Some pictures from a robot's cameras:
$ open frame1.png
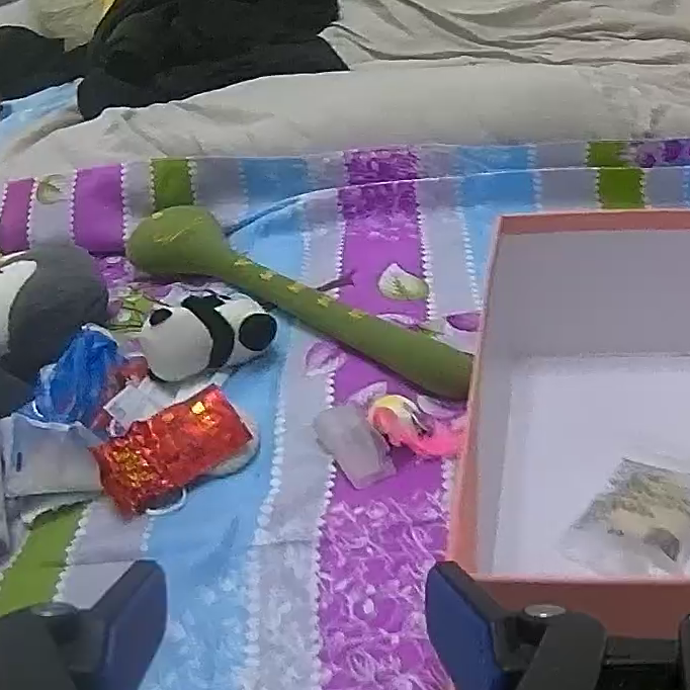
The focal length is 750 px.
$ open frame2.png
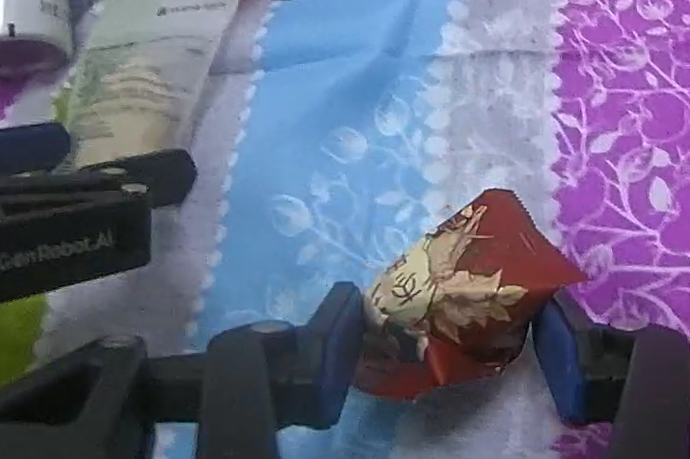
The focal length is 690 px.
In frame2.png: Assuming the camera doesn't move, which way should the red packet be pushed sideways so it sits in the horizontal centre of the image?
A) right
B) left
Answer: B)
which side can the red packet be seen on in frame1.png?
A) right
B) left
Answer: B)
